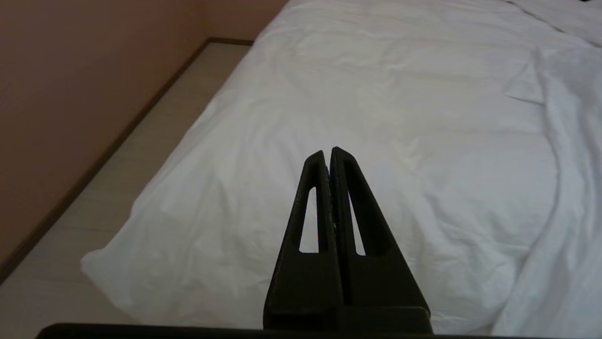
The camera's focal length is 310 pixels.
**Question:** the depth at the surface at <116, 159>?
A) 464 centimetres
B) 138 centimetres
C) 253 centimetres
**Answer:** B)

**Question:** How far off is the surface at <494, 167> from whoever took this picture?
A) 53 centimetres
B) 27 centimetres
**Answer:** A)

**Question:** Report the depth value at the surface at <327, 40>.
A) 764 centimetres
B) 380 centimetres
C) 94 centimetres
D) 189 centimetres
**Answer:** C)

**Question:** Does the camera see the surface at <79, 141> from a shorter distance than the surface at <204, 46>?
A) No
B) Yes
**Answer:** B)

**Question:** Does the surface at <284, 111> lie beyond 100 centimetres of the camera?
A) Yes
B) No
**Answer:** B)

